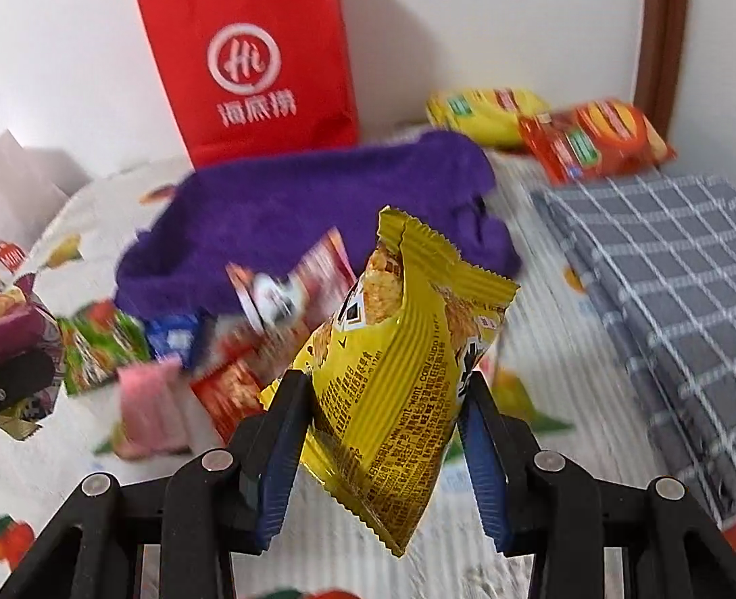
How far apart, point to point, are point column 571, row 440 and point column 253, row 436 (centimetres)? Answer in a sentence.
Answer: The straight-line distance between point column 571, row 440 and point column 253, row 436 is 20.7 cm.
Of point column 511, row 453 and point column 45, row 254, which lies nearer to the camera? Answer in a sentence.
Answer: From the camera's viewpoint, the closer of point column 511, row 453 and point column 45, row 254 is point column 511, row 453.
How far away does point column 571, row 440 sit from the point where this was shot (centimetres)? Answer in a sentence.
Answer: The estimated depth of point column 571, row 440 from the camera is 21.9 cm.
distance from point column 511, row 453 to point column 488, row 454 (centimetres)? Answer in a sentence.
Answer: From point column 511, row 453 to point column 488, row 454 it is 0.5 cm.
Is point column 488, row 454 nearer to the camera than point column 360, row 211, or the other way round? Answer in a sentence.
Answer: Measured from the camera, the closer of point column 360, row 211 and point column 488, row 454 is point column 488, row 454.
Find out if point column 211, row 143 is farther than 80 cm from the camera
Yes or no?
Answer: No.
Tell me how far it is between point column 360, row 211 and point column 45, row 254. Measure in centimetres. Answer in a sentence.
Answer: The direct distance between point column 360, row 211 and point column 45, row 254 works out to 45.1 cm.
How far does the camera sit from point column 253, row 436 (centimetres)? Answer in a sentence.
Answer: Looking through the camera, point column 253, row 436 is about 8.4 cm away.
